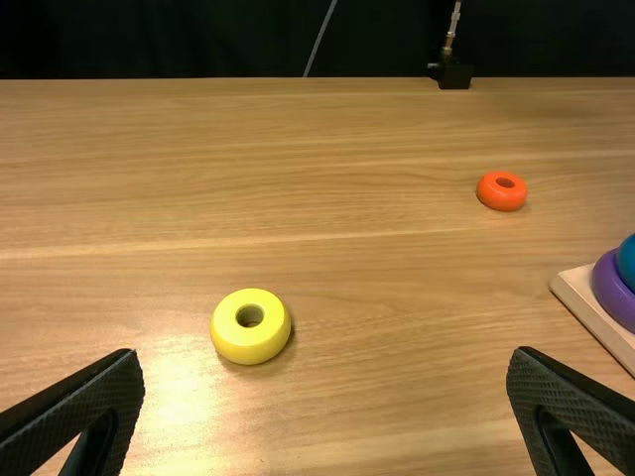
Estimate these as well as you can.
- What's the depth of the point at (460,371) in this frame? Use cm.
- 23.1cm
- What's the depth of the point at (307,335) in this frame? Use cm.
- 24.6cm
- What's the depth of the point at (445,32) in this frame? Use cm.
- 56.7cm
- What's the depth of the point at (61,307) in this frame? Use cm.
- 25.3cm
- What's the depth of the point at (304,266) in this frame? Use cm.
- 29.1cm
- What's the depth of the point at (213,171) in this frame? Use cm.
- 38.0cm
